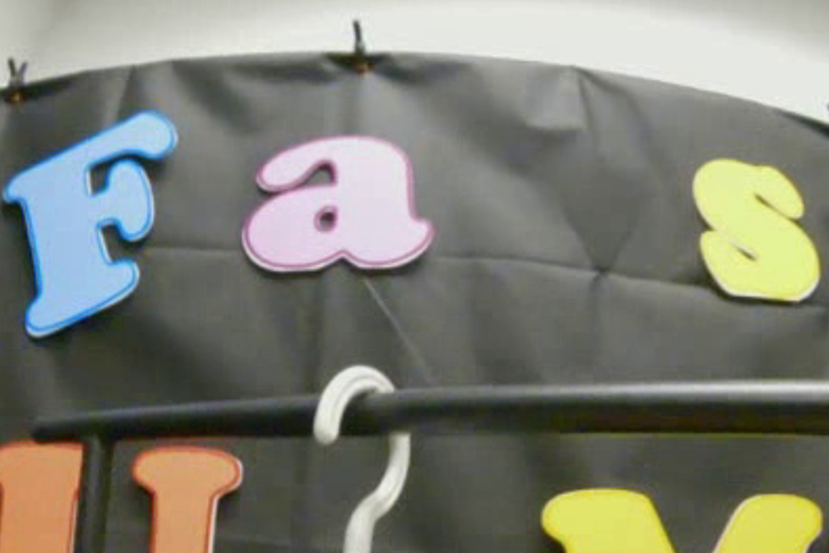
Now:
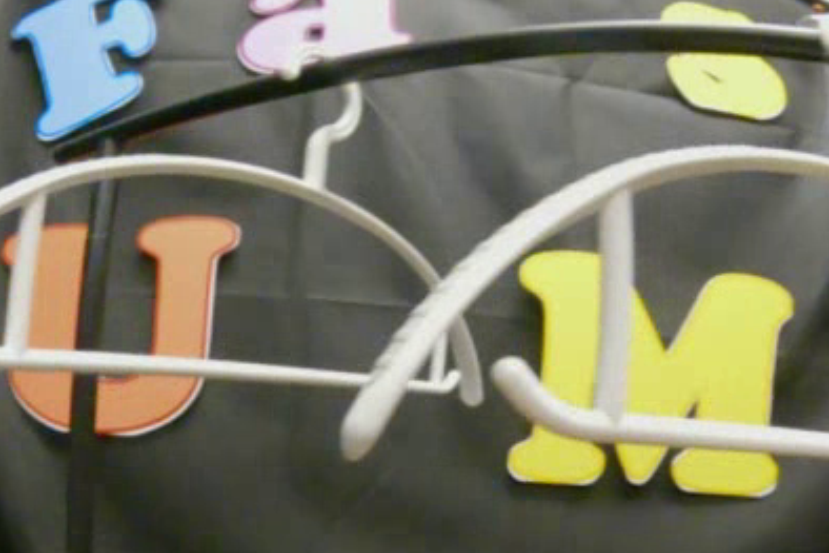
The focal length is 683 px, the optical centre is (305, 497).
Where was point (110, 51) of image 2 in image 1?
[106, 230]
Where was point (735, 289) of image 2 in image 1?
[764, 511]
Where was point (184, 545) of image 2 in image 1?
out of view
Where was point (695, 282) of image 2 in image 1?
[724, 508]
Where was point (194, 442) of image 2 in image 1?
out of view
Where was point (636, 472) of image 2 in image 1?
out of view
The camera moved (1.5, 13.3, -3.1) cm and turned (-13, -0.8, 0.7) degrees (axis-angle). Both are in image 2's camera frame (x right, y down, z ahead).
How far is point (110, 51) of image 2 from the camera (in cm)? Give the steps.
Same point in image 1: (106, 230)
Lens distortion: too large to triangulate
Depth ≈ 66.3 cm
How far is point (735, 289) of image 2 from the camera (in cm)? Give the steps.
Same point in image 1: (764, 511)
Lens distortion: too large to triangulate
Depth ≈ 59.9 cm
